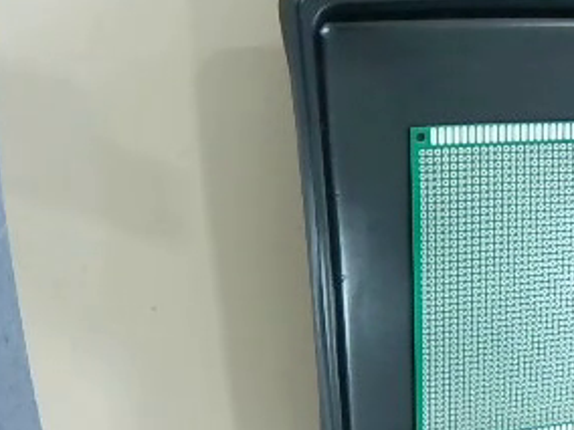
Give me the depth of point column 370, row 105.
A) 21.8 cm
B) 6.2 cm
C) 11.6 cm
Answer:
A
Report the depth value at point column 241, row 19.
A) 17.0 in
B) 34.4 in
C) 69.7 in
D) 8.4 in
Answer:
D
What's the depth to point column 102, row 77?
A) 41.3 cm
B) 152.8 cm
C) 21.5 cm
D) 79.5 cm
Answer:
C
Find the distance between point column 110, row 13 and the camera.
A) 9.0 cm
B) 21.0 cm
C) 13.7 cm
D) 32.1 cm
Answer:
B
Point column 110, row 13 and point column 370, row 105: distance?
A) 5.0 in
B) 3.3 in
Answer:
B
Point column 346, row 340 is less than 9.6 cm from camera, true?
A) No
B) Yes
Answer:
A
